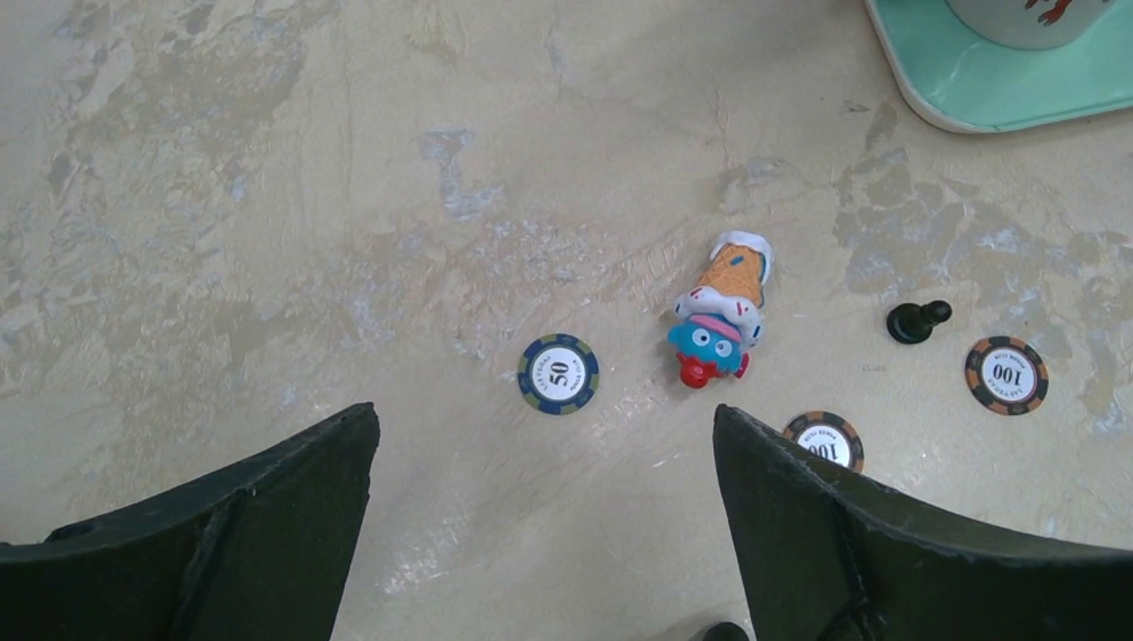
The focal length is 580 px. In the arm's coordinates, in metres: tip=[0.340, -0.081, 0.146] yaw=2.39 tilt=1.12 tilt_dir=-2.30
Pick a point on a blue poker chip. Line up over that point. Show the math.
Blue poker chip: at (556, 361)
Going straight down, the gripper lands at: (564, 452)
Gap right in the picture ≈ -0.004 m
Gap up in the picture ≈ 0.044 m
Picture right, in the arm's axes = (cos(yaw), sin(yaw)) = (cos(2.39), sin(2.39)) = (-0.731, 0.683)
Picture up, in the arm's axes = (-sin(yaw), cos(yaw)) = (-0.683, -0.731)
Move = gap right · picture right + gap up · picture up = -0.004 · (-0.731, 0.683) + 0.044 · (-0.683, -0.731) = (-0.027, -0.035) m
New position = tip + move = (0.340, -0.081) + (-0.027, -0.035) = (0.313, -0.116) m
Length of the move = √((-0.027)² + (-0.035)²) = 0.044 m
Lined up before moving (within 0.02 m)? 0.044 ≥ 0.02, so no
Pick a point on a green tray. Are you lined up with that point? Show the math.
Green tray: at (981, 87)
Going straight down, the gripper lands at: (564, 452)
Gap right in the picture ≈ 0.234 m
Gap up in the picture ≈ 0.202 m
Picture right, in the arm's axes = (cos(yaw), sin(yaw)) = (cos(2.39), sin(2.39)) = (-0.731, 0.683)
Picture up, in the arm's axes = (-sin(yaw), cos(yaw)) = (-0.683, -0.731)
Move = gap right · picture right + gap up · picture up = 0.234 · (-0.731, 0.683) + 0.202 · (-0.683, -0.731) = (-0.309, 0.012) m
New position = tip + move = (0.340, -0.081) + (-0.309, 0.012) = (0.031, -0.069) m
Length of the move = √((-0.309)² + 0.012²) = 0.309 m
Lined up (within 0.02 m)? 0.309 ≥ 0.02, so no
